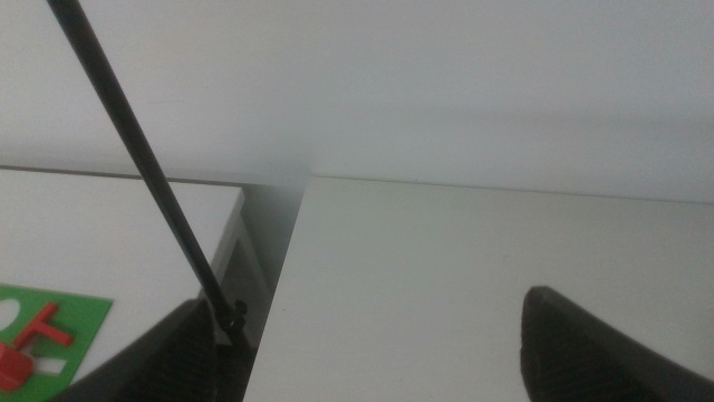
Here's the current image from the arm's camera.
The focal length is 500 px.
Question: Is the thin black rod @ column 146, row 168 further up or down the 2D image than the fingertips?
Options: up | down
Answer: up

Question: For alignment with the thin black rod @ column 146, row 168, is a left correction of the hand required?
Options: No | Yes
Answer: Yes

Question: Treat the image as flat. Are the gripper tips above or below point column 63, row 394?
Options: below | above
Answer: above

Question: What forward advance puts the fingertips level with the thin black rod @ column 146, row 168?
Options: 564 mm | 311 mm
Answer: 311 mm

